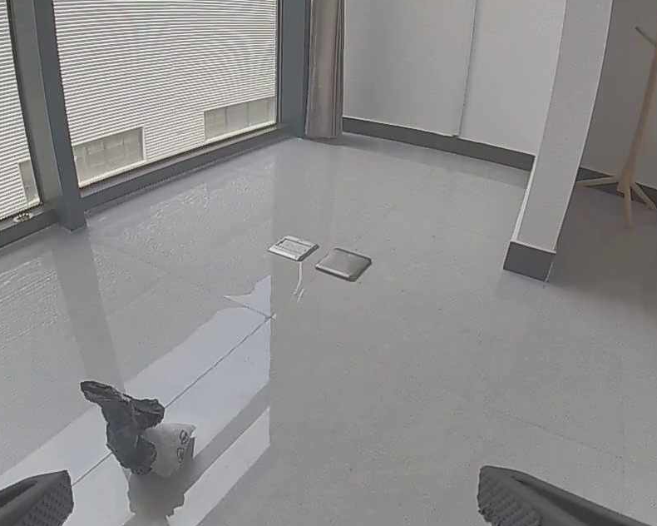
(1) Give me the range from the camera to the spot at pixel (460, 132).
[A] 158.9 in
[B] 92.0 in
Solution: [B]
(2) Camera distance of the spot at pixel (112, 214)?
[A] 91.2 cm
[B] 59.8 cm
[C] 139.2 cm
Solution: [C]
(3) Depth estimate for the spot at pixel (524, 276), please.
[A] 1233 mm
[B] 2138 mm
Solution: [A]
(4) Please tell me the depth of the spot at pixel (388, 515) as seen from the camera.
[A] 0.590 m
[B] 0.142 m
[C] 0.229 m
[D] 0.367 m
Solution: [A]
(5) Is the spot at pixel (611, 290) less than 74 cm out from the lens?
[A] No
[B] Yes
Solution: [A]
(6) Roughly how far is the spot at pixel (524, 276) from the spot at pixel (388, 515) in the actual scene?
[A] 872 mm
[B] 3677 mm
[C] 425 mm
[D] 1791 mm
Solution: [A]
